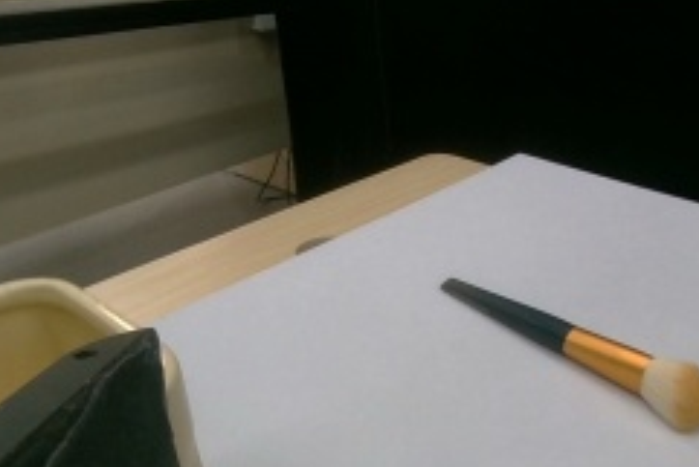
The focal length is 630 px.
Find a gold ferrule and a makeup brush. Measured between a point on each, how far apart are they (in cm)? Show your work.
Gold ferrule: at (607, 358), depth ≈ 32.3 cm
Makeup brush: at (668, 381), depth ≈ 29.9 cm
Gap across the image ≈ 2.3 cm
Depth gap = 32.3 − 29.9 = 2.4 cm
Distance = √(gap across the image² + depth gap²) = √(2.3² + 2.4²) = 3.3 cm
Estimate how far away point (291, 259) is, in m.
0.432
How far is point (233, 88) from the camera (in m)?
1.684
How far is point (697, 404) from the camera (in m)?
0.295
